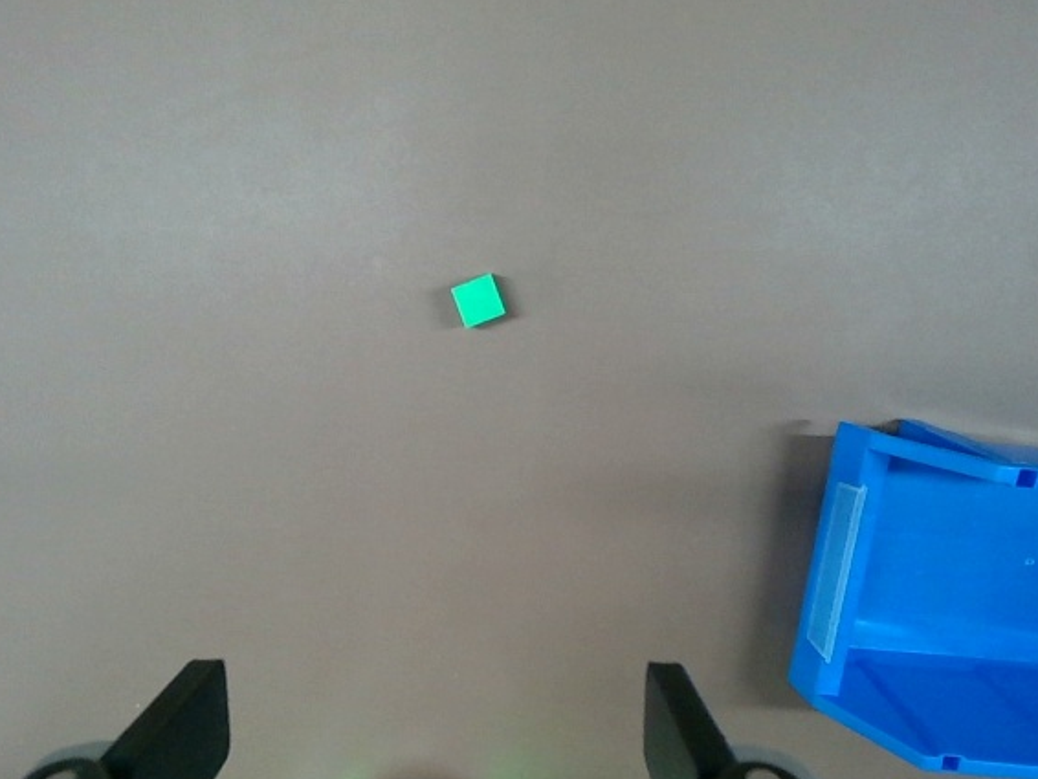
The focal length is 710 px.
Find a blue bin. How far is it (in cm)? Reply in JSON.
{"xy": [930, 625], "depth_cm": 65.0}
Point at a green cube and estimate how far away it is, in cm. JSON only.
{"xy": [479, 299], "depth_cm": 58.3}
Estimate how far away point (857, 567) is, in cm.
57.3
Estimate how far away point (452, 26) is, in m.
0.56
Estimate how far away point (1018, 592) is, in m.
0.64
